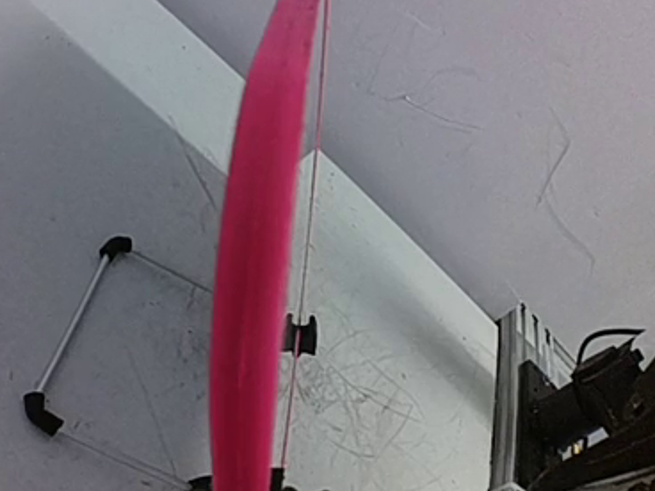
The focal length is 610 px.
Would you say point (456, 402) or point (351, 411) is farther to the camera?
point (456, 402)

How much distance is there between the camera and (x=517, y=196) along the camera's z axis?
0.71 metres

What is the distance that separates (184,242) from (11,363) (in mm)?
184

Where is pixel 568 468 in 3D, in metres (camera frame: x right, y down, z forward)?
(0.075, 0.068, 0.169)

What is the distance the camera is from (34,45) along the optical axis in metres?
0.46

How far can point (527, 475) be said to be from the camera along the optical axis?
0.56 meters

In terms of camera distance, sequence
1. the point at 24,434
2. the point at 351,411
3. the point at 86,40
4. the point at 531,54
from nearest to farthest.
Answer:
the point at 24,434
the point at 351,411
the point at 86,40
the point at 531,54

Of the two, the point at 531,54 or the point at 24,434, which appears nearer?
the point at 24,434

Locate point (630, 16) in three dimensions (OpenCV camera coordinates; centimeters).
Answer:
(34.6, -24.4, 58.9)

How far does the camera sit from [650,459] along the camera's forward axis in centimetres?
17.2

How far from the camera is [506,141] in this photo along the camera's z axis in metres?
0.69

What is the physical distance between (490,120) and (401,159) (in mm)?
118

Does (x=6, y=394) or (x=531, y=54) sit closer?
(x=6, y=394)

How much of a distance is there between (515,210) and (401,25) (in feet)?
0.85

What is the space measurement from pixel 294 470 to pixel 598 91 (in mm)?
523

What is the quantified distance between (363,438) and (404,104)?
1.304 ft

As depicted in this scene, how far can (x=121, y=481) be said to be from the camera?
29.9 cm

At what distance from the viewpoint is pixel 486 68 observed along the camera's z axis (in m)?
0.66

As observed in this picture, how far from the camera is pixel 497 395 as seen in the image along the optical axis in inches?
25.53

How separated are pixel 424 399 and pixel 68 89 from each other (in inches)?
16.41

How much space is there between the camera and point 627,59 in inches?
24.01

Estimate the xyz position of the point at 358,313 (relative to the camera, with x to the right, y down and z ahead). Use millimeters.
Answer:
(29, 63, 559)

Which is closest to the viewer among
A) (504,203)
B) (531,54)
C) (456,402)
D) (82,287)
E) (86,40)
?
(82,287)
